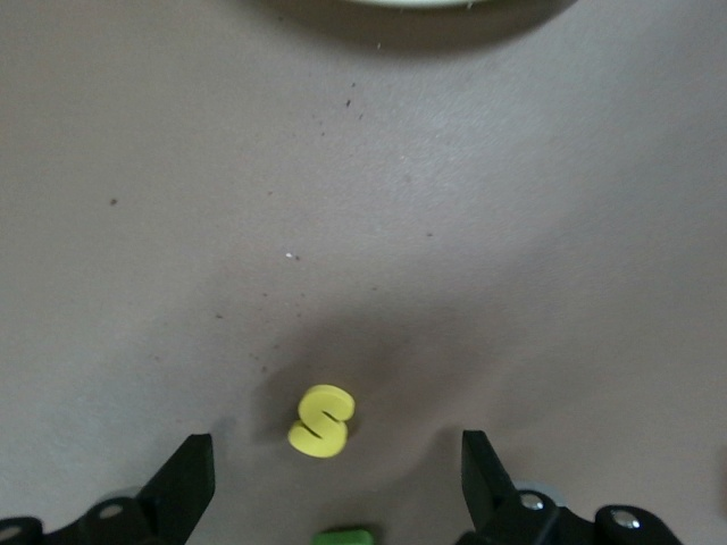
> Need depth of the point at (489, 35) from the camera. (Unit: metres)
About 0.160 m.
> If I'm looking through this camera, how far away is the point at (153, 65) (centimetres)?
About 16.0 cm.
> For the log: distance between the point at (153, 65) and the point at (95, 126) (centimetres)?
About 3.1 cm.
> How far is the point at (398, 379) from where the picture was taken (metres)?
About 0.167 m.
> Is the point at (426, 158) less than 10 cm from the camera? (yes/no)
No.
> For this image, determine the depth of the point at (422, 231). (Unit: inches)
About 6.5 in.
